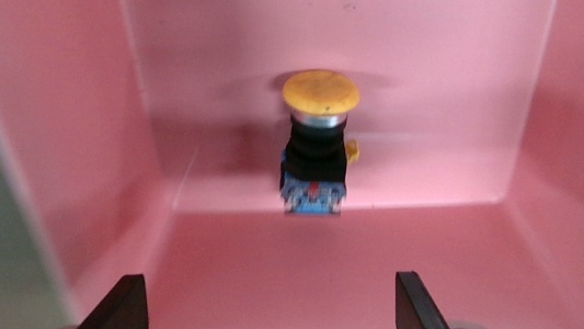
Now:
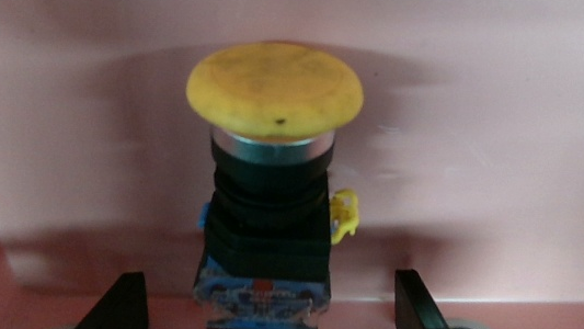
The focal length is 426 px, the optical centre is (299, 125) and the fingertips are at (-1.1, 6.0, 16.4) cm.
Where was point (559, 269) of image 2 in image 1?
[469, 184]
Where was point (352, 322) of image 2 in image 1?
[355, 216]
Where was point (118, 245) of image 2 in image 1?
[231, 177]
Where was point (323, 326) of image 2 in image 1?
[342, 214]
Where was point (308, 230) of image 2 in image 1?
[336, 157]
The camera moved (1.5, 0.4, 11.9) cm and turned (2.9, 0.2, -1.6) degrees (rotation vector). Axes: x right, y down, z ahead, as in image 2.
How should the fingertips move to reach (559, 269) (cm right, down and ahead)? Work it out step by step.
Same point in image 1: (469, 184)
Lens distortion: small
Corrected for the turn = (469, 184) rotated by (-2.9, -0.2, 1.6) degrees = (467, 211)
Disparity in x = 467 − 559 = -92 px
Pixels from centre = 467 − 299 = 168 px
Depth = (focal length × move right − pixels from centre × move ahead) / disparity = (426 × 1.5 − 168 × 11.9) / (-92) = (639 − 1999.2) / (-92) = -1360.2 / (-92) = 14.8 cm
Right of the camera ≈ 9.2 cm
Down from the camera ≈ 5.1 cm
From the fingertips = (right, down, depth) − fingertips = (9.2, 5.1, 14.8) − (-1.1, 6.0, 16.4) = (10.3, -0.9, -1.6) cm
Between the fingers? no
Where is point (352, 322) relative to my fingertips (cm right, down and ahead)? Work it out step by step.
Same point in image 1: (355, 216)
Lens distortion: small
Corrected for the turn = (355, 216) rotated by (-2.9, -0.2, 1.6) degrees = (351, 240)
Disparity in y = 240 − 322 = -82 px
Pixels from centre = 240 − 125 = 115 px
Depth = (focal length × move down − pixels from centre × move ahead) / disparity = (426 × 0.4 − 115 × 11.9) / (-82) = (170.4 − 1368.5) / (-82) = -1198.1 / (-82) = 14.6 cm
Right of the camera = (x − centre x) × depth / focal length = (352 − 299) × 14.6 / 426 = 1.8 cm
Down from the camera = (y − centre y) × depth / focal length = (322 − 125) × 14.6 / 426 = 6.8 cm
From the fingertips = (right, down, depth) − fingertips = (1.8, 6.8, 14.6) − (-1.1, 6.0, 16.4) = (2.9, 0.8, -1.8) cm
Between the fingers? maybe
